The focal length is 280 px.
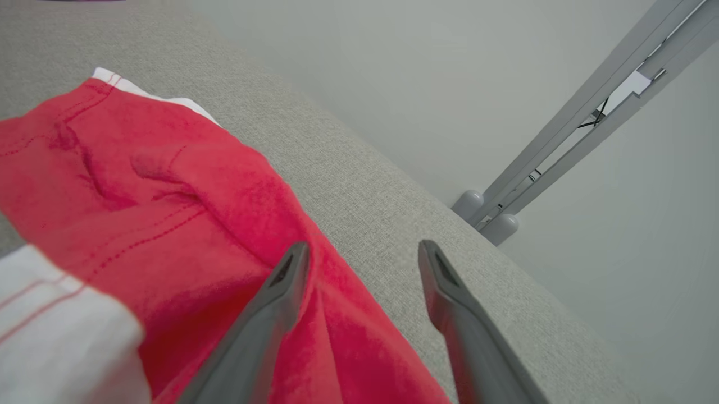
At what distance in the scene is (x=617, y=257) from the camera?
0.404 m

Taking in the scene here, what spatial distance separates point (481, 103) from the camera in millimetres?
426

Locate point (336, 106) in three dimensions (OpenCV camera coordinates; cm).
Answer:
(-5.0, -26.3, 61.7)

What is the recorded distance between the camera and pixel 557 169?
0.404m

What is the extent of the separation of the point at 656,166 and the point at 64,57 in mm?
621

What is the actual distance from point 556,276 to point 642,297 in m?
0.115

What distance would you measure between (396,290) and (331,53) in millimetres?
564

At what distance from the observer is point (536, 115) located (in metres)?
0.386

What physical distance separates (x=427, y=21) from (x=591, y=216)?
0.388 meters

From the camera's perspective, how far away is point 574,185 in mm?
401

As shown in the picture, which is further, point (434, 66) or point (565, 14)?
point (434, 66)

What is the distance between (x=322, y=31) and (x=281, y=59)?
6.01 inches

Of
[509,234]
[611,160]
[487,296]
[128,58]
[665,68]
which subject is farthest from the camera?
[509,234]

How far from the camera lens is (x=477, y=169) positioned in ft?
1.572

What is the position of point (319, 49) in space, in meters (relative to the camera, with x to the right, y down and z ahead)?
(-0.083, -0.371, 0.579)

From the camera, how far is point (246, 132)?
0.218m

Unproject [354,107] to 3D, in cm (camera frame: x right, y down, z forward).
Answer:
(-1.0, -24.9, 58.7)

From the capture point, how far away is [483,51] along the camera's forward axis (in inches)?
15.47

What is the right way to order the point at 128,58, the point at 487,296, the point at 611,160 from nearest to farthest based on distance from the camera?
the point at 487,296
the point at 128,58
the point at 611,160

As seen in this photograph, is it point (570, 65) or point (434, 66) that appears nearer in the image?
point (570, 65)

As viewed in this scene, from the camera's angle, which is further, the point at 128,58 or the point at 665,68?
the point at 665,68

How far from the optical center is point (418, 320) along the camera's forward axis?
161mm

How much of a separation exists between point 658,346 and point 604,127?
35.5cm
